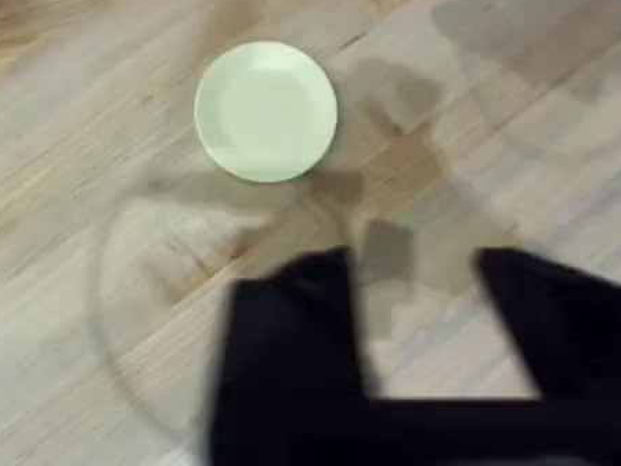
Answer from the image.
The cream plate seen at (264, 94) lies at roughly 16.2 in from the camera.
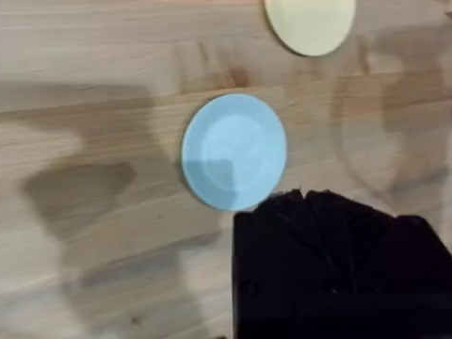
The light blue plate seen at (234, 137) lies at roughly 13.4 in from the camera.
